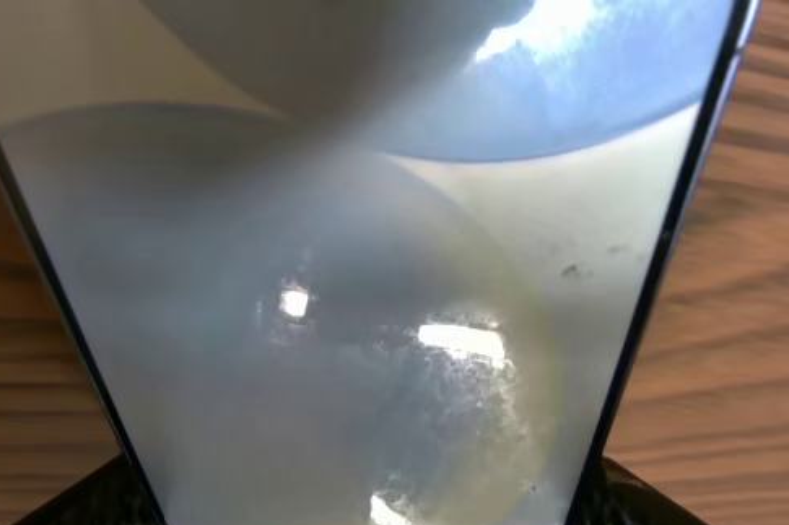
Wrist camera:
### Where does the phone sit relative to the end effector, in its frame, along all three axes? Use a full sentence.
Getting the fingertips onto the phone requires moving 0.2 centimeters to the left, 5.6 centimeters up and 1.1 centimeters back.

